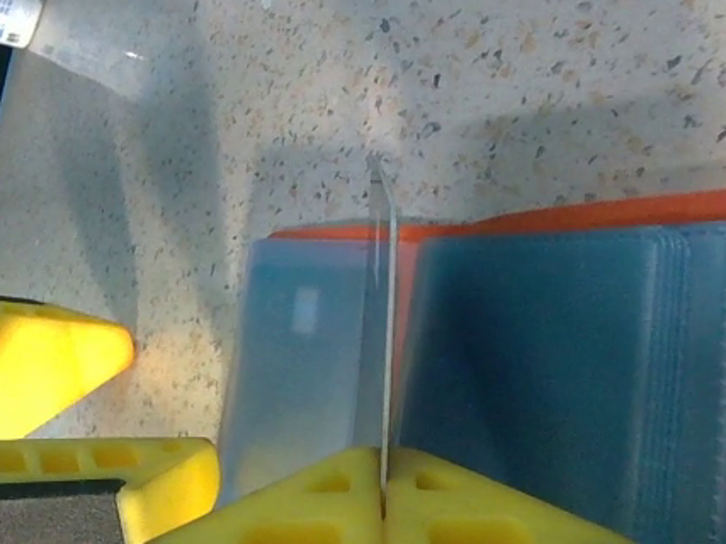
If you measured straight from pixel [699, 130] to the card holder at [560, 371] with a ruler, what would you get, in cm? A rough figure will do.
4

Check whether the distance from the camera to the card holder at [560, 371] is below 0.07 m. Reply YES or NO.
NO

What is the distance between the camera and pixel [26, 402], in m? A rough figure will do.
0.24

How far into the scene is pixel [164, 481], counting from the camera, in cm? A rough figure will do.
15

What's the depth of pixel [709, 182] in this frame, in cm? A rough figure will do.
10

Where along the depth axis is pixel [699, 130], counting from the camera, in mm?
103

